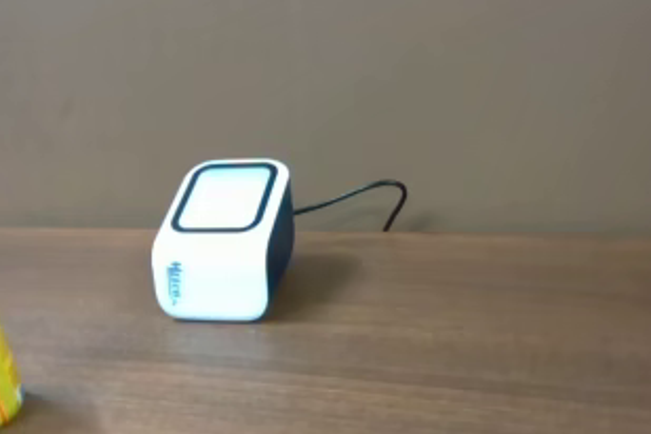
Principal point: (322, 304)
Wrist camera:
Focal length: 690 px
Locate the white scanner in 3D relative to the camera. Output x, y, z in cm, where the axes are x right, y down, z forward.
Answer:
(-7.1, -4.3, 49.6)
